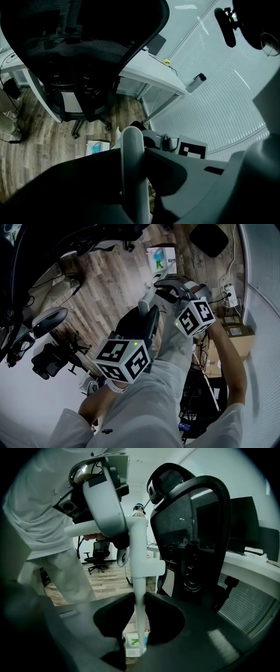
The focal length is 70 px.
How far apart, point to point, are the surface at (x=163, y=153) and the surface at (x=101, y=113)?
Options: 107 cm | 471 cm | 224 cm | 51 cm
Answer: 51 cm
Is distance camera to the surface at (x=69, y=143) smaller than 40 cm?
Options: No | Yes
Answer: No
The surface at (x=101, y=113) is how far from the camera?
Options: 15 cm | 87 cm | 27 cm | 49 cm
Answer: 49 cm
the depth at the surface at (x=100, y=138)?
Options: 78 cm | 45 cm | 27 cm
Answer: 78 cm
Looking at this photo, is the surface at (x=160, y=129) or the surface at (x=124, y=158) farther from where the picture was taken?
Options: the surface at (x=160, y=129) | the surface at (x=124, y=158)
Answer: the surface at (x=160, y=129)
I'm trying to figure out if the surface at (x=163, y=153) or the surface at (x=154, y=61) is closer to the camera. Which?
Options: the surface at (x=154, y=61) | the surface at (x=163, y=153)
Answer: the surface at (x=163, y=153)
Find the distance between the surface at (x=154, y=61) and the surface at (x=69, y=143).
Options: 57 cm | 124 cm | 27 cm
Answer: 124 cm
need distance the surface at (x=160, y=129) to the surface at (x=124, y=158)
Options: 101 cm | 164 cm | 435 cm | 267 cm
Answer: 101 cm
